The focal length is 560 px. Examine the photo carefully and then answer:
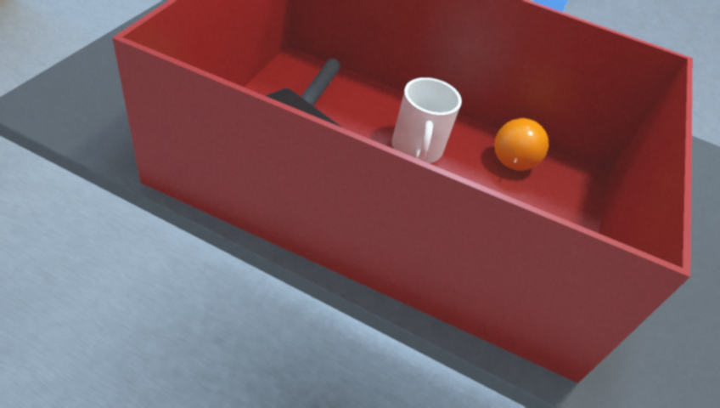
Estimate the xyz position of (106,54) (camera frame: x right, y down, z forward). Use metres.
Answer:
(-0.410, -0.241, 0.909)

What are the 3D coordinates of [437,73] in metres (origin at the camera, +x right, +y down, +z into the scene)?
(0.126, -0.212, 0.913)

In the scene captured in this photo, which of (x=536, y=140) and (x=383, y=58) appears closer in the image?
(x=536, y=140)

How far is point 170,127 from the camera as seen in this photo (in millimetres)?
641

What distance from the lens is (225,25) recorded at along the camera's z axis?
0.771 m

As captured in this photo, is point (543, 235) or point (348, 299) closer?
point (543, 235)

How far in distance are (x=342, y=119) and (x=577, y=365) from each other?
491 mm

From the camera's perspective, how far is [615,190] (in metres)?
0.817

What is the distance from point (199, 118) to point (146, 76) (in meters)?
0.070

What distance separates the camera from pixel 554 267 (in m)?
0.544

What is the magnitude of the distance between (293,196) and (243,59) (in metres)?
0.329

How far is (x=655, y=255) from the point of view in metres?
0.566

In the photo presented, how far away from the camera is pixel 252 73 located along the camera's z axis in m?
0.913

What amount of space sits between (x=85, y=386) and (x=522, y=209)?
44.33 inches

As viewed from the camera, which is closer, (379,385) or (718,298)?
(718,298)

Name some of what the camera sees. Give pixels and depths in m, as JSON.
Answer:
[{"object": "mug", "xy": [425, 121], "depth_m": 0.791}]

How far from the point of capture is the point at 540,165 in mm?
892

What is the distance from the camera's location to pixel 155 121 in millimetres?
645
